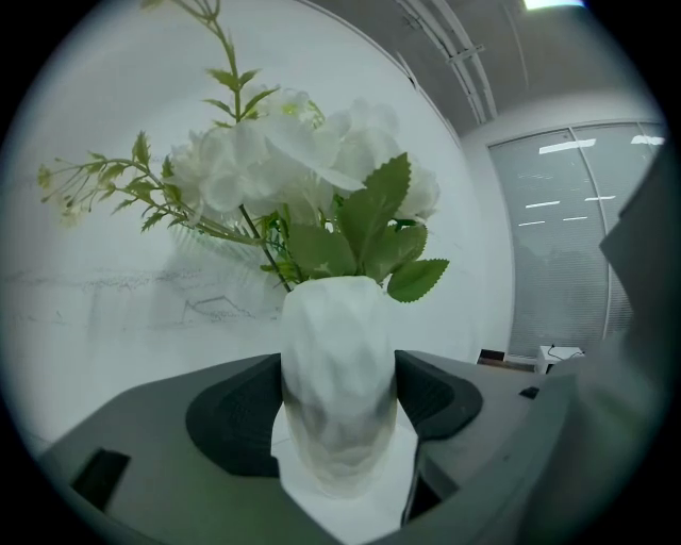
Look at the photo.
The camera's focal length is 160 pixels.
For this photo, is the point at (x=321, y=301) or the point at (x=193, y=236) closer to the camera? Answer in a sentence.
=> Of the point at (x=321, y=301) and the point at (x=193, y=236), nearest the camera position is the point at (x=321, y=301).
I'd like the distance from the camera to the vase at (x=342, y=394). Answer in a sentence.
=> The estimated depth of the vase at (x=342, y=394) from the camera is 6.3 centimetres.
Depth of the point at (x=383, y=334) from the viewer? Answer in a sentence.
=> From the lens, the point at (x=383, y=334) is about 7.3 centimetres away.
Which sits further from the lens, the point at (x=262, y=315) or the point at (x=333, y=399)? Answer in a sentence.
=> Between the point at (x=333, y=399) and the point at (x=262, y=315), the one lying at greater depth is the point at (x=262, y=315).
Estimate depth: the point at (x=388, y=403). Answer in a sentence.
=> In camera coordinates, the point at (x=388, y=403) has a depth of 6.9 centimetres.
